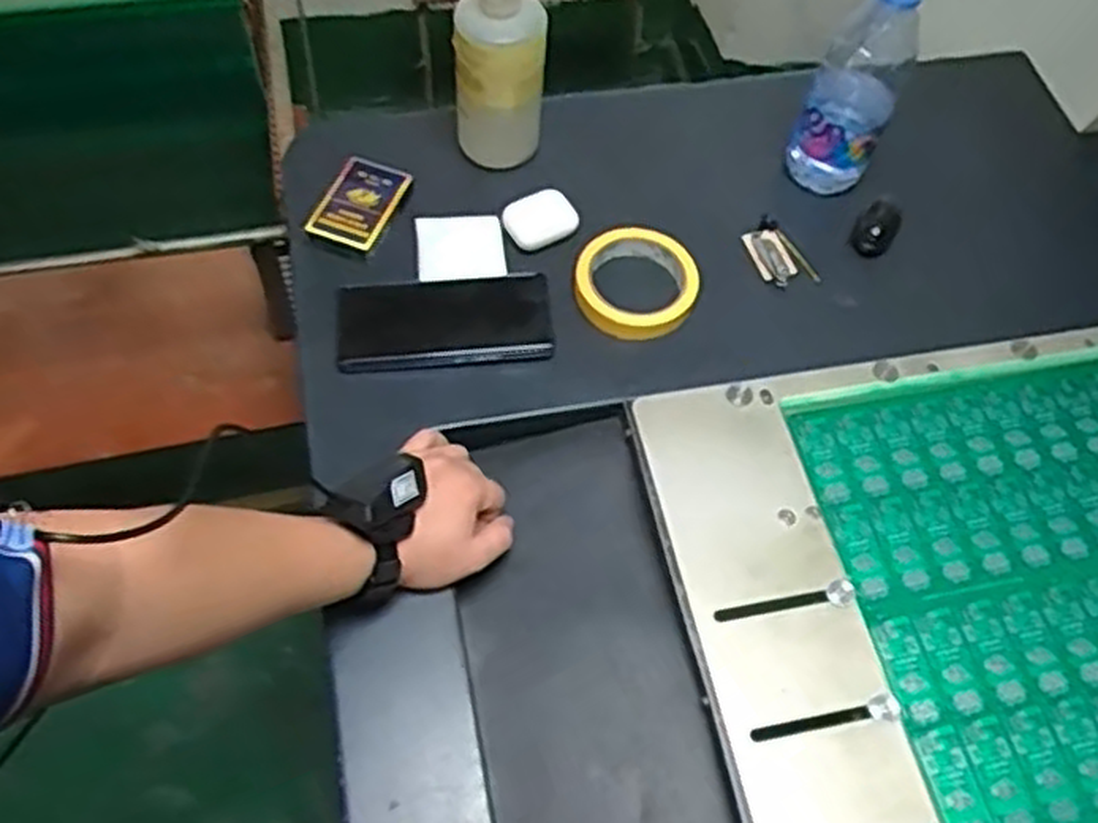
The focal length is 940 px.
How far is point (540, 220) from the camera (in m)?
0.773
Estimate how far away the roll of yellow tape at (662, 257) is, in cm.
76.4
